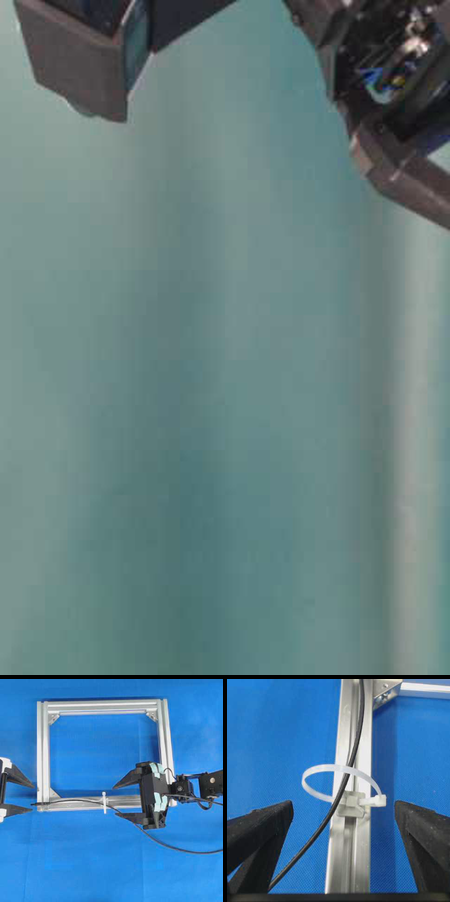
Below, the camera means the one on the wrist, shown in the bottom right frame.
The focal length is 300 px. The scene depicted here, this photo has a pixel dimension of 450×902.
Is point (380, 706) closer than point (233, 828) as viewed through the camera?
No

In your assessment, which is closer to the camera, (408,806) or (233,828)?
(233,828)

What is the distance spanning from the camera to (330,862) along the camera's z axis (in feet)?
0.656

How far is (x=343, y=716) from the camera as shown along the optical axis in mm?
260

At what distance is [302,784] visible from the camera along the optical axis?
0.203 meters

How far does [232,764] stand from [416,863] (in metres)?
0.199

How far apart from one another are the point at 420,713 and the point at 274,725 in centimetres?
14.5

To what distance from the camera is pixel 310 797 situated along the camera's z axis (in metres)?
0.256

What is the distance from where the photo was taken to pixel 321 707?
0.304m

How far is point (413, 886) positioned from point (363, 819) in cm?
6.4

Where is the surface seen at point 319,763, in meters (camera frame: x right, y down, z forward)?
(-0.017, -0.024, 0.273)

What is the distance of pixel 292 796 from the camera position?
10.09 inches

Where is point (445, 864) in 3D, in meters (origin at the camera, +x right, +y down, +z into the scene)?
(0.034, 0.024, 0.095)

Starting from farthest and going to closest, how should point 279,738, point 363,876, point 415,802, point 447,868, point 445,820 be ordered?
1. point 279,738
2. point 415,802
3. point 363,876
4. point 445,820
5. point 447,868

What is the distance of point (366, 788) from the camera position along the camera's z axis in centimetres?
22.7

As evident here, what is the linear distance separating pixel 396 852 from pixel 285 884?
0.287 feet

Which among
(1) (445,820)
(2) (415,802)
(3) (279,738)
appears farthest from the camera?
(3) (279,738)

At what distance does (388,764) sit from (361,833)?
0.284 ft

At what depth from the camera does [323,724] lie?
0.294 metres

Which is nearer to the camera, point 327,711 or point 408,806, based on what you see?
point 408,806

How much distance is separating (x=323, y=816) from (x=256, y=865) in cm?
12.7

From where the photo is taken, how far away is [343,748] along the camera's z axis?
0.245 m

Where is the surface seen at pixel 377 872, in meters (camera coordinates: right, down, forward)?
(0.029, 0.062, 0.227)
